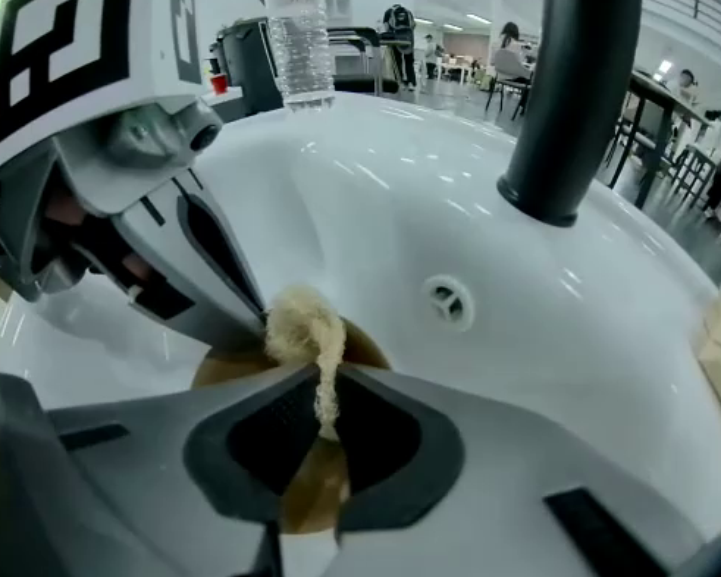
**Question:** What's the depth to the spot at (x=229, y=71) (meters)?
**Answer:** 1.343 m

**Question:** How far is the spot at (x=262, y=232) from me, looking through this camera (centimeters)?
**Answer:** 18.7 cm

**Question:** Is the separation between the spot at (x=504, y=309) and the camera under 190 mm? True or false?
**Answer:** true

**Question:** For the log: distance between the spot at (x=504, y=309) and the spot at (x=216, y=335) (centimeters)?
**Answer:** 12.9 cm

